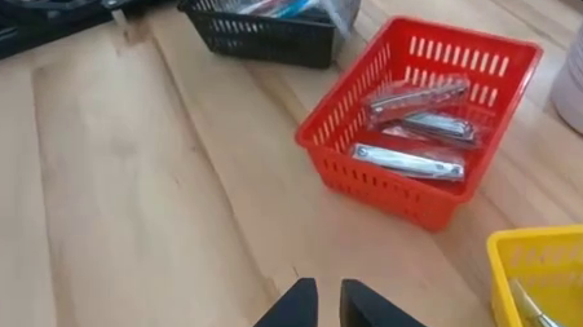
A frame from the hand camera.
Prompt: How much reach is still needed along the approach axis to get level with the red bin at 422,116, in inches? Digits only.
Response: 9.2

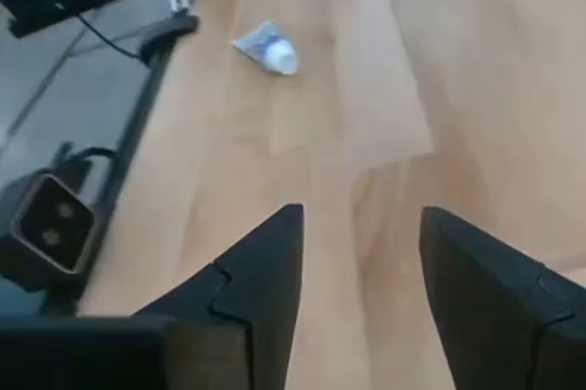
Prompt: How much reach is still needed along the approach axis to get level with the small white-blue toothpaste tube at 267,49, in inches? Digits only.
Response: 9.4

